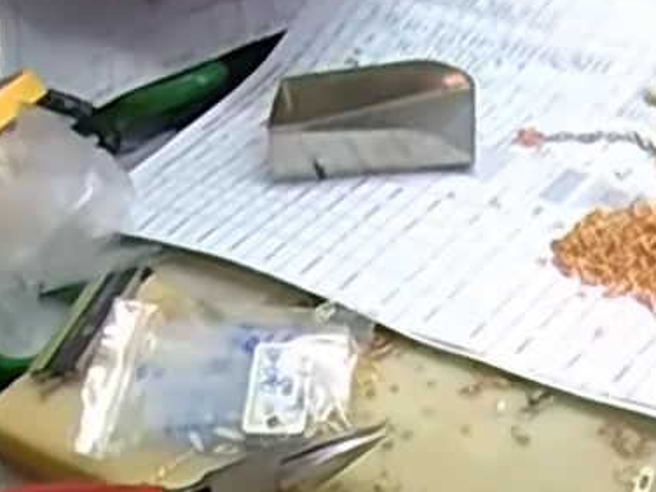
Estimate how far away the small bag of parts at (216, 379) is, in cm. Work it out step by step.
Edges: (82, 377), (351, 395)
True span ≈ 6.7 cm
Span in the image = √((351 − 82)² + (395 − 377)²) = 270 px
Focal length ≈ 1160 px
Distance = focal length × true span / span in the image = 1160 × 6.7 / 270 = 28.8 cm
